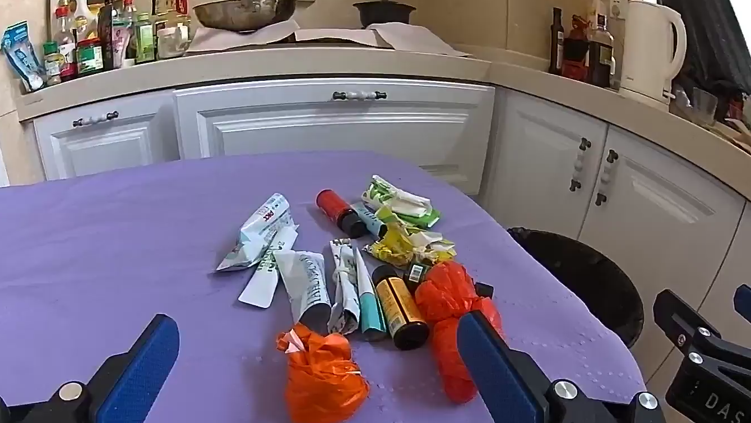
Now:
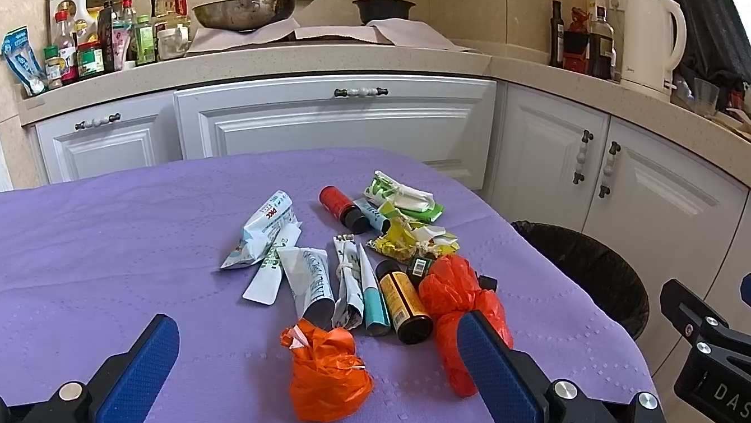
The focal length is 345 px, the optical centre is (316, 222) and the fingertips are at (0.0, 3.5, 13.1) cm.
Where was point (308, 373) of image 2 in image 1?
[305, 377]
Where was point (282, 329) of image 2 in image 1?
[278, 332]
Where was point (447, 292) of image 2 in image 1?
[444, 298]
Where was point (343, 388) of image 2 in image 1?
[339, 393]
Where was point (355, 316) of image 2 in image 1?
[351, 321]
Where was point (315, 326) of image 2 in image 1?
[312, 331]
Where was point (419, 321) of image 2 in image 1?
[415, 327]
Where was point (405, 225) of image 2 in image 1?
[402, 230]
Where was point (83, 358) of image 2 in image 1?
[80, 358]
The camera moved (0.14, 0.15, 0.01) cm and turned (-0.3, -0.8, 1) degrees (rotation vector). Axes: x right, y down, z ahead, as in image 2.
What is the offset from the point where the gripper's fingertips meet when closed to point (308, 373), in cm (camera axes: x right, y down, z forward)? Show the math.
Match in image 1: (305, 377)
Lens distortion: small
Without the rotation = (305, 377) rotated by (0.3, 0.8, -1) degrees = (313, 375)
Disparity in x = 313 - 308 = 5 px, too small to triangulate
Estimated depth ≈ 15.5 cm
Right of the camera ≈ -0.3 cm
Down from the camera ≈ 7.3 cm
Offset = (right, down, depth) - fingertips = (-0.3, 7.3, 15.5) - (0.0, 3.5, 13.1) = (-0.3, 3.8, 2.4) cm
Between the fingers? no
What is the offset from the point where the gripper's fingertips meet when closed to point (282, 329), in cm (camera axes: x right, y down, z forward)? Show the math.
Match in image 1: (278, 332)
Lens distortion: small
Without the rotation = (278, 332) rotated by (0.3, 0.8, -1) degrees = (285, 330)
Disparity in x = 285 - 282 = 3 px, too small to triangulate
Estimated depth ≈ 22.2 cm
Right of the camera ≈ -2.3 cm
Down from the camera ≈ 7.1 cm
Offset = (right, down, depth) - fingertips = (-2.3, 7.1, 22.2) - (0.0, 3.5, 13.1) = (-2.3, 3.6, 9.1) cm
Between the fingers? no
